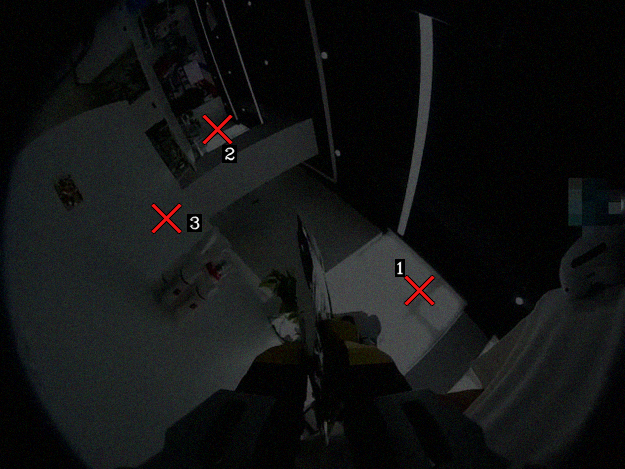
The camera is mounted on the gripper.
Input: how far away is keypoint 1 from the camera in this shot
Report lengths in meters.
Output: roughly 2.61 metres
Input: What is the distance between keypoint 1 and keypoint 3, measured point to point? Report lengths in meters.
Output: roughly 2.89 metres
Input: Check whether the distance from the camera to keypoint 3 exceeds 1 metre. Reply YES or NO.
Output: NO
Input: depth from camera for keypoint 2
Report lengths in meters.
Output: roughly 4.67 metres
